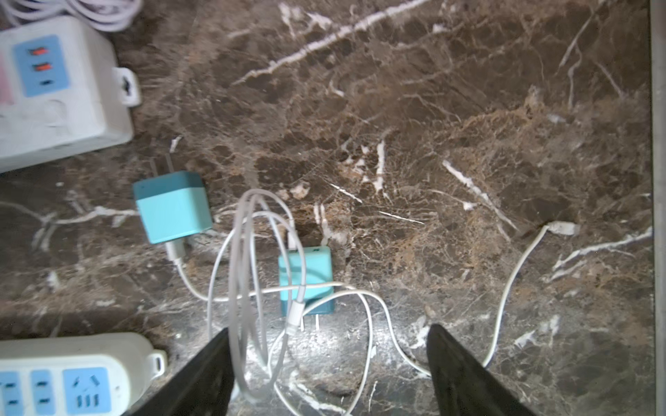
- vertical end effector jog to the long white power strip at (x=88, y=374) in wrist frame: 9 cm down.
- the long white power strip at (x=88, y=374) left/right of gripper: Left.
- lateral gap from the jaws to the teal cube-shaped plug at (x=172, y=201): 12 cm left.
- TCP to the teal cube-shaped plug at (x=172, y=201) along tool axis: 9 cm.
